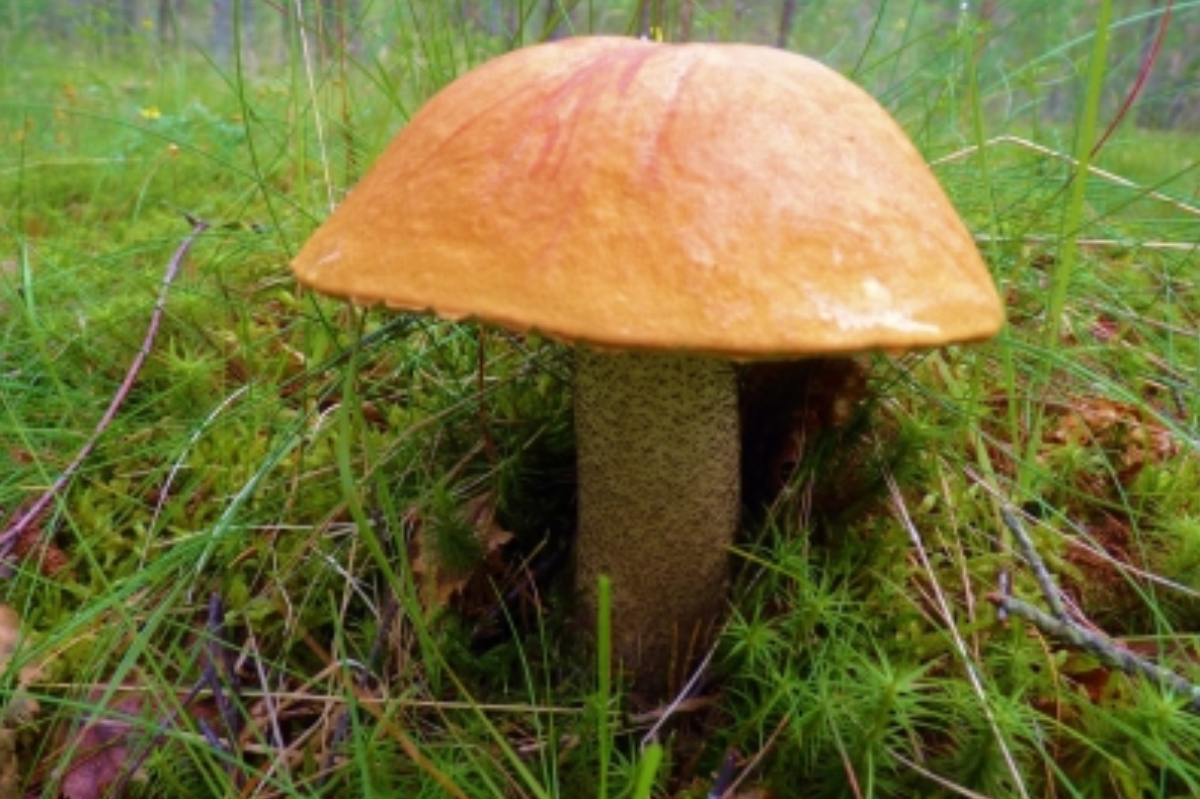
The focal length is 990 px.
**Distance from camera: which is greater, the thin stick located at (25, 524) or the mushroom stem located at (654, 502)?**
Of the two, the thin stick located at (25, 524) and the mushroom stem located at (654, 502), the farther is the thin stick.

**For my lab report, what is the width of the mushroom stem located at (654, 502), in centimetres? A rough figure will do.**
For the mushroom stem located at (654, 502), the width is 3 cm.

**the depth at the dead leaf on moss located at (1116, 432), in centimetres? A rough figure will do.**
In this image, the depth of the dead leaf on moss located at (1116, 432) is roughly 27 cm.

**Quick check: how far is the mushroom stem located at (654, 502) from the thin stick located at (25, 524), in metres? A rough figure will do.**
In the real scene, the mushroom stem located at (654, 502) and the thin stick located at (25, 524) are separated by 0.16 m, point to point.

